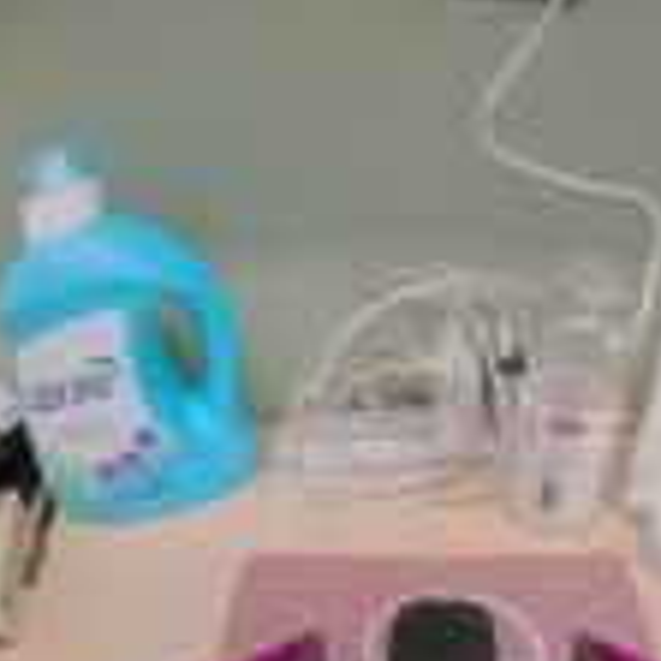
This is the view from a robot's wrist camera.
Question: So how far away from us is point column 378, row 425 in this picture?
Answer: around 16.0 inches

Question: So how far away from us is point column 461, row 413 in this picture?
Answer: around 13.9 inches

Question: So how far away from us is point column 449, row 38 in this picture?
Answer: around 12.8 inches

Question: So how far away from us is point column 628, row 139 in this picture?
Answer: around 13.1 inches

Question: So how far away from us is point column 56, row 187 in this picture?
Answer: around 11.3 inches

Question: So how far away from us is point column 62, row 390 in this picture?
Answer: around 12.6 inches

